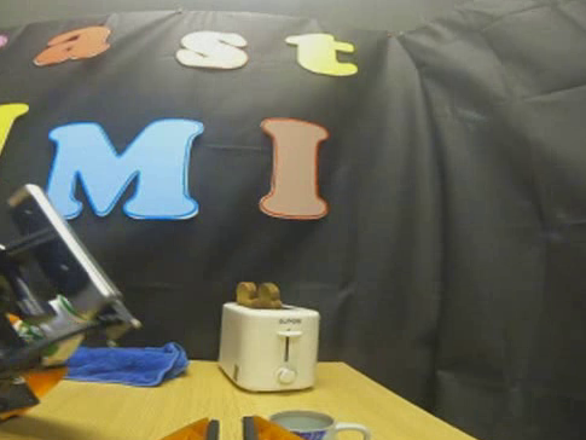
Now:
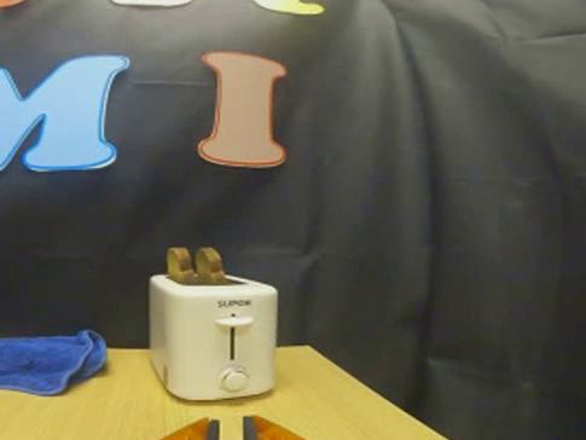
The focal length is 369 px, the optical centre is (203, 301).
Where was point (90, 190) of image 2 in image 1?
[176, 235]
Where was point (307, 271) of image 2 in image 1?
[343, 302]
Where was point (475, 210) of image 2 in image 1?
[477, 250]
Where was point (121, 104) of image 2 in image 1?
[199, 165]
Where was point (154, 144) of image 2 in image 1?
[225, 199]
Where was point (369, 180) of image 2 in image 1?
[392, 229]
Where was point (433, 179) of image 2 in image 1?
[445, 225]
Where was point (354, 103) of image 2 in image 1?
[382, 162]
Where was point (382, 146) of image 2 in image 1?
[404, 200]
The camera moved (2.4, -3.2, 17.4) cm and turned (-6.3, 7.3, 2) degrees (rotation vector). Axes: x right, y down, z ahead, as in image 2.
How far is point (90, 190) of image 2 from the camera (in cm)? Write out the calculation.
Same point in image 1: (176, 235)
Lens distortion: too large to triangulate
Depth ~ 52.8 cm
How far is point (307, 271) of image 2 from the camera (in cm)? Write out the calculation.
Same point in image 1: (343, 302)
Lens distortion: too large to triangulate
Depth ~ 61.8 cm
